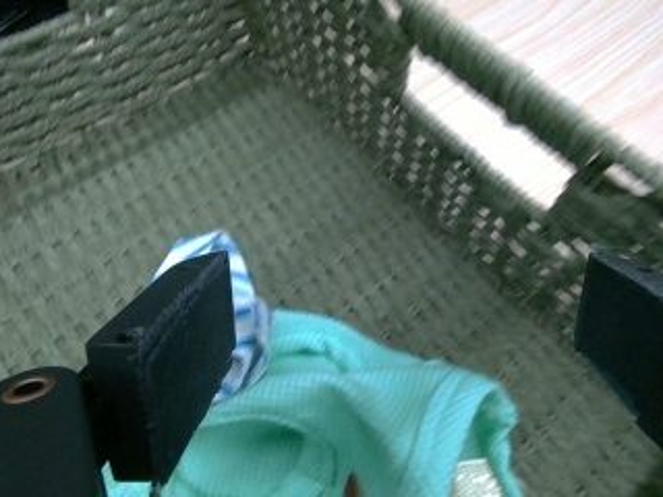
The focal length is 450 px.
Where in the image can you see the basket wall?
(506, 177)

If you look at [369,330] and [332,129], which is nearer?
[369,330]

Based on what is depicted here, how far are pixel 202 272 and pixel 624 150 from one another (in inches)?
4.65

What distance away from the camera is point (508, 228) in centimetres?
18.9

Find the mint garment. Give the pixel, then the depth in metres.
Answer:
(363, 413), 0.149 metres

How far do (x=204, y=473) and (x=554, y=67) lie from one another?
32.3 cm

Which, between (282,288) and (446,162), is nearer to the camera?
(446,162)

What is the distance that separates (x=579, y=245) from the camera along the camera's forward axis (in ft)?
0.517

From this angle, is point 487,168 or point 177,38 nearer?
point 487,168

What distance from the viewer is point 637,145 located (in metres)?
0.267

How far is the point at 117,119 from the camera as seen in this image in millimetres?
292

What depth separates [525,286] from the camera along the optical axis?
205 millimetres

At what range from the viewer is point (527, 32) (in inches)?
12.67

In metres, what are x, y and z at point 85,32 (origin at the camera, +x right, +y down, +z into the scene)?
(-0.129, -0.115, 0.247)

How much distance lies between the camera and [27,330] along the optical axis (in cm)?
22.9

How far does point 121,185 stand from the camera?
268mm

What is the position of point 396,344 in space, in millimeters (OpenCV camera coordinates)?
(32, 46, 214)

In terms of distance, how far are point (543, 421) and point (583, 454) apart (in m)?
0.020

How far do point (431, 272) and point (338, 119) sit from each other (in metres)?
0.106

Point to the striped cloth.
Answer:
(243,301)
